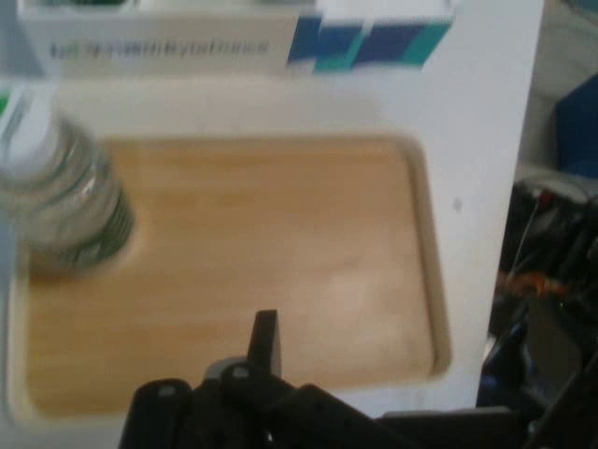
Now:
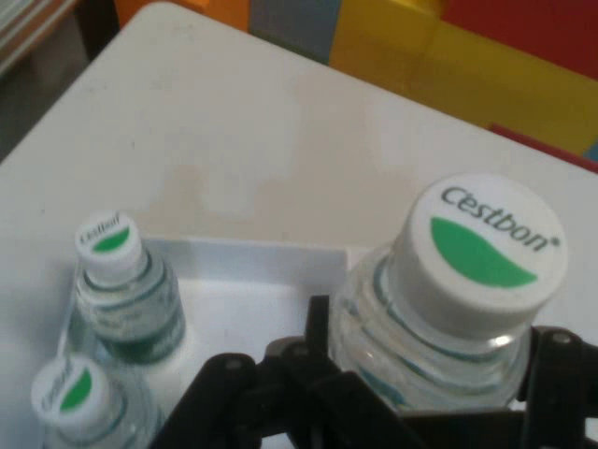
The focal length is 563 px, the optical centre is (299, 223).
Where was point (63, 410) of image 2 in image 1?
out of view
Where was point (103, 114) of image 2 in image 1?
out of view
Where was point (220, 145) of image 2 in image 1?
out of view
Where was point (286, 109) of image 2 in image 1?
out of view
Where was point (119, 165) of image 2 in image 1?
out of view
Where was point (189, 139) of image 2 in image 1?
out of view
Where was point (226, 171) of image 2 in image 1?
out of view
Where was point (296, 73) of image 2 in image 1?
out of view
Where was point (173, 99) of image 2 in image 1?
out of view
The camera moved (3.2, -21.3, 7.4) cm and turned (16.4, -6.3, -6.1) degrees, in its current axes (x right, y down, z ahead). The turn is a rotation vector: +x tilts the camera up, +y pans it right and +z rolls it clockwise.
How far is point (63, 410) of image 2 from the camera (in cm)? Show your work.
In image 1: out of view, so can't triangulate
Estimated depth ≈ 25.0 cm
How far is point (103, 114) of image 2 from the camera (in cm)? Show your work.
In image 1: out of view, so can't triangulate
Estimated depth ≈ 55.3 cm
